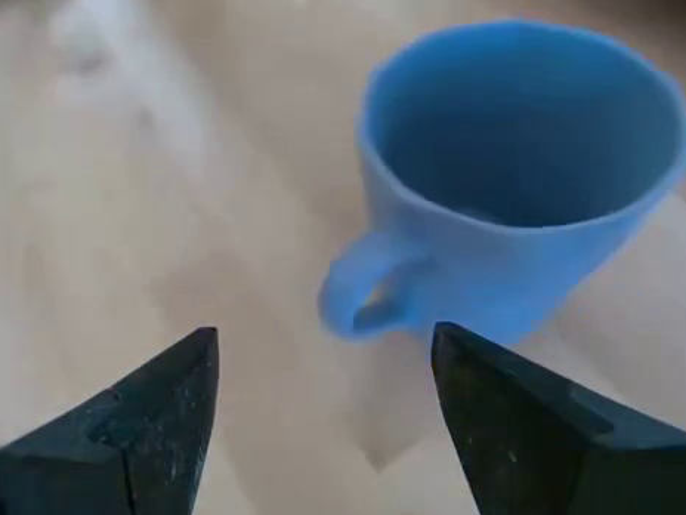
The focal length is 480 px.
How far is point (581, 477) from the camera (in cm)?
6.1
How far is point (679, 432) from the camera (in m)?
0.062
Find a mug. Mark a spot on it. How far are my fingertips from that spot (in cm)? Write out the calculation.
Where the fingertips would meet: at (329, 350), depth ≈ 10.9 cm
Mug: at (527, 130), depth ≈ 17.7 cm
Forward = object depth − fingertip depth = 17.7 − 10.9 = 6.8 cm
Right of the fingertips ≈ 8.0 cm
Down from the fingertips ≈ -6.9 cm
Distance = √(forward² + right² + down²) = √(6.8² + 8.0² + (-6.9)²) = 12.6 cm
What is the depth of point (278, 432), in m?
0.192
